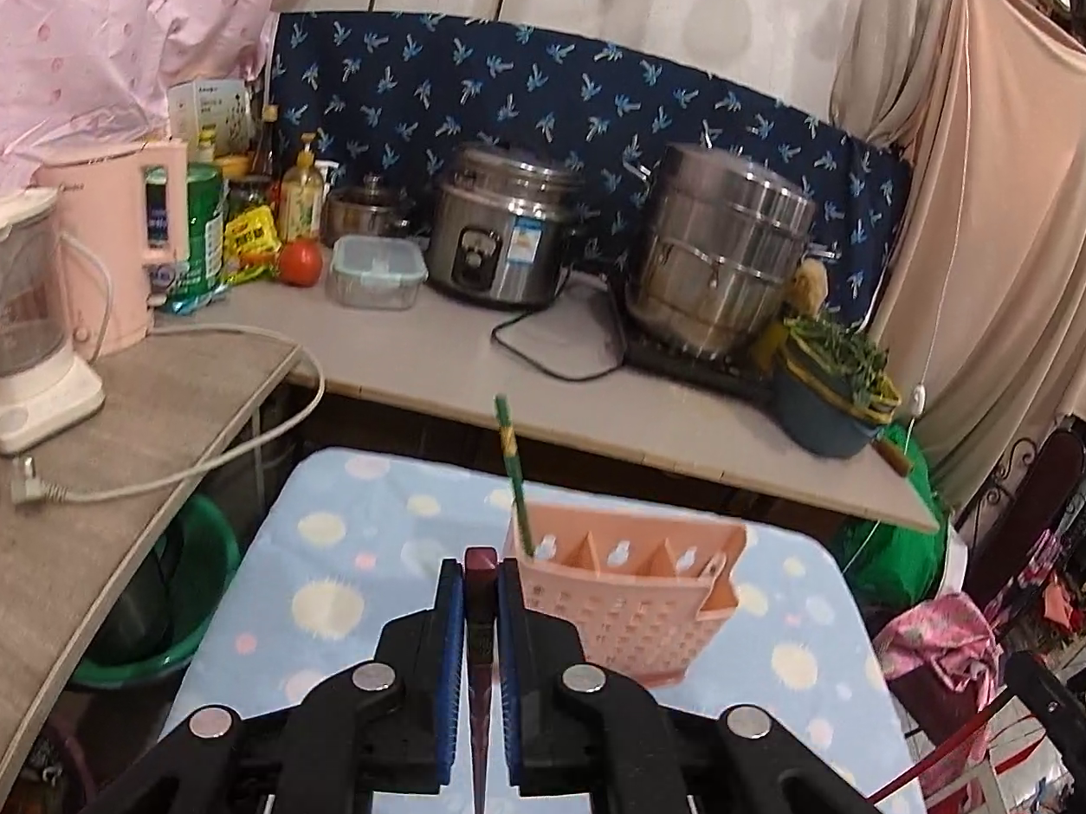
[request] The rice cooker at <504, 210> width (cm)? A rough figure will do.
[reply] about 23 centimeters
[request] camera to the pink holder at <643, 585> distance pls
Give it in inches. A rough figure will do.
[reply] about 12 inches
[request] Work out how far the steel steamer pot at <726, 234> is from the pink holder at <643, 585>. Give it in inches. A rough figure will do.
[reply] about 23 inches
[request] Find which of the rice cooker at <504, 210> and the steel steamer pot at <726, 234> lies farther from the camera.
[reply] the rice cooker
